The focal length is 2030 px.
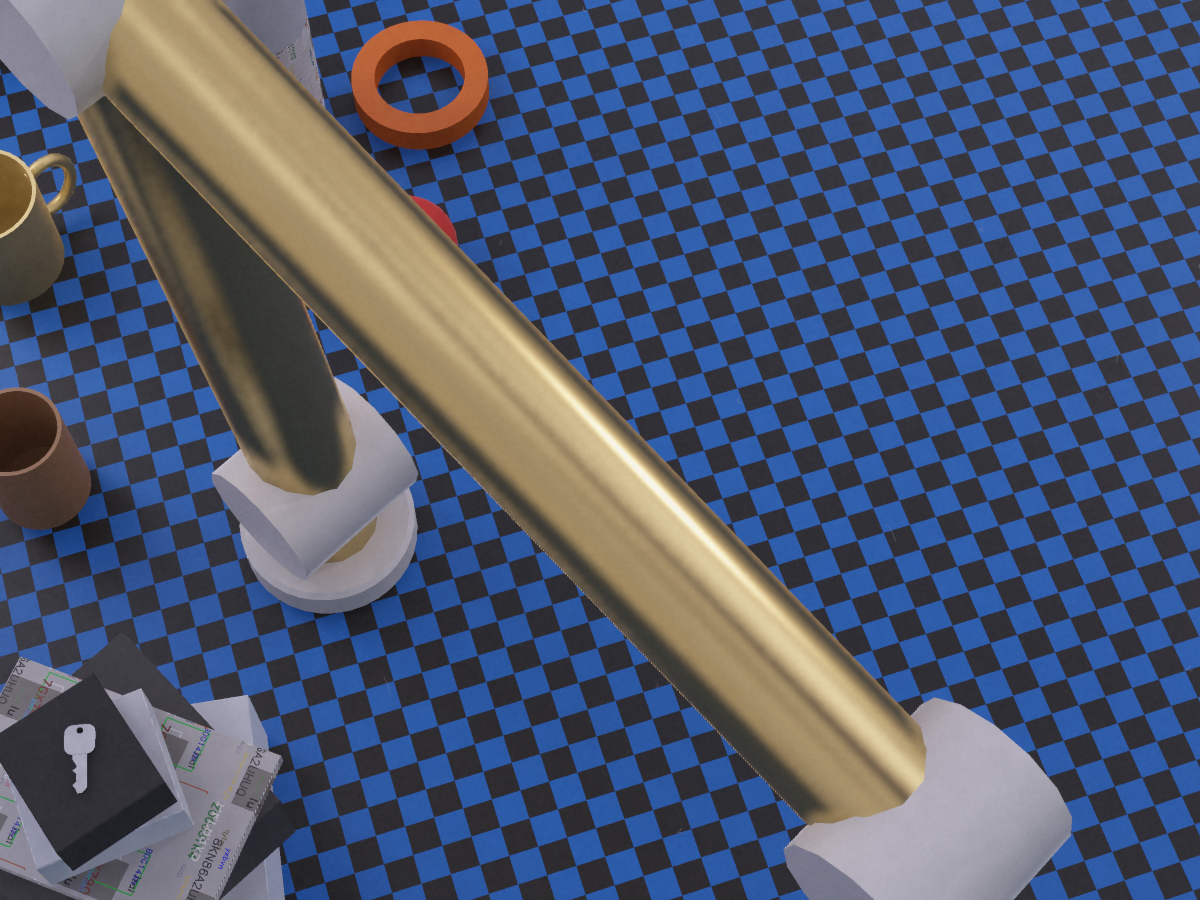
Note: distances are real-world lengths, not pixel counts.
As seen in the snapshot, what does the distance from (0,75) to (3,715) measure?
666 mm

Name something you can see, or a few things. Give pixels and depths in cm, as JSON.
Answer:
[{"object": "box", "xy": [111, 774], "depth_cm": 119.0}, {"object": "key", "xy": [80, 751], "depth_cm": 119.3}]

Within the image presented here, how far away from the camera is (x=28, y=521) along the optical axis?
5.021 feet

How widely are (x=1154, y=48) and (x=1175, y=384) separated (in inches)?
12.84

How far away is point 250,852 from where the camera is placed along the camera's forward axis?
4.290 feet

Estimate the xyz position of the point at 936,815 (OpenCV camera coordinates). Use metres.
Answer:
(0.164, 0.178, 0.988)

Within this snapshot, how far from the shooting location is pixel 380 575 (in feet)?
4.903

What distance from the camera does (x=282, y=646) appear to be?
1.506 metres

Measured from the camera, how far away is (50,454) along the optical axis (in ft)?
4.801

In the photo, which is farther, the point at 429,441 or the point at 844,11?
the point at 844,11

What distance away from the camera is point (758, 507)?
5.107ft

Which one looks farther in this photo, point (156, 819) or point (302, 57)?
point (302, 57)

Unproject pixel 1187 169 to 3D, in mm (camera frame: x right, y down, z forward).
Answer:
(491, -234, 1692)

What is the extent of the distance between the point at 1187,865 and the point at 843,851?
0.552m

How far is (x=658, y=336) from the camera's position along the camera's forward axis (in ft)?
5.316

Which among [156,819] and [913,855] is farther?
[156,819]

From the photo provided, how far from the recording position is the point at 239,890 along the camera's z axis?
1332 mm

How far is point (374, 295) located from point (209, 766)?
1.365 ft
